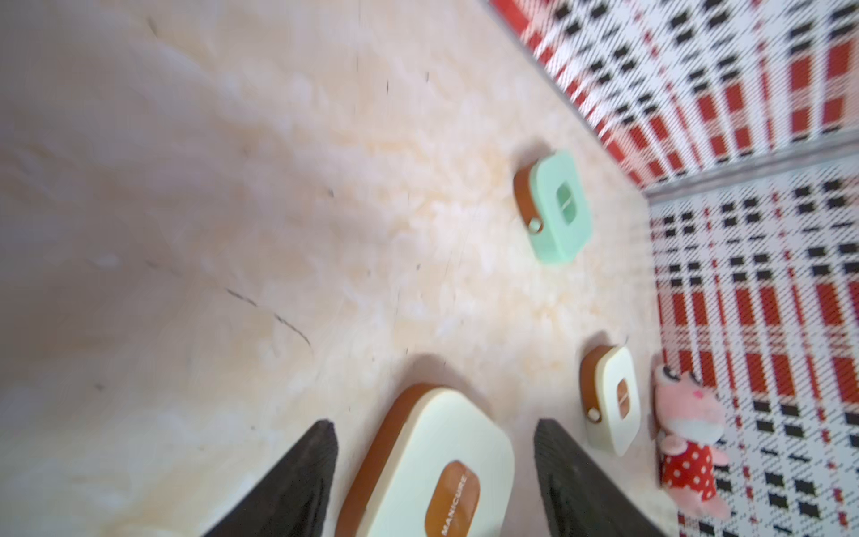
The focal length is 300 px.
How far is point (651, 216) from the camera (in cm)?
73.2
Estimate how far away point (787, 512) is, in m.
0.497
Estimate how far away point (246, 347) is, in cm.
14.2
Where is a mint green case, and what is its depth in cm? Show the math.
Pixel: (559, 241)
Endpoints: (560, 151), (561, 262)
Size in the image = √((561 − 560)² + (262 − 151)²) = 111 px
True size ≈ 11.7 cm
Distance from the camera = focal length × true size ÷ size in the image = 300 × 11.7 ÷ 111 = 31.6 cm
